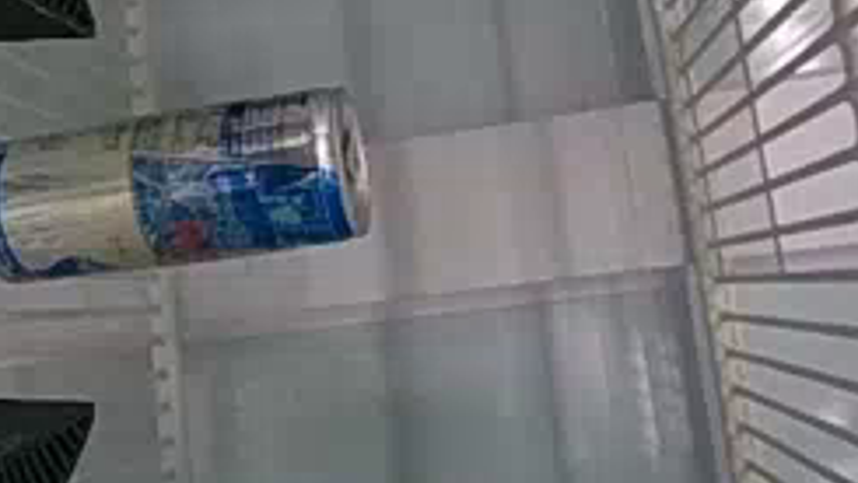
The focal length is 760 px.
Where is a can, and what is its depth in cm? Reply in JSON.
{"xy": [232, 180], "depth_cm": 24.0}
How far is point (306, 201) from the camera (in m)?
0.239
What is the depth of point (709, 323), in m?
0.359
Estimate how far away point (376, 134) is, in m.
0.424
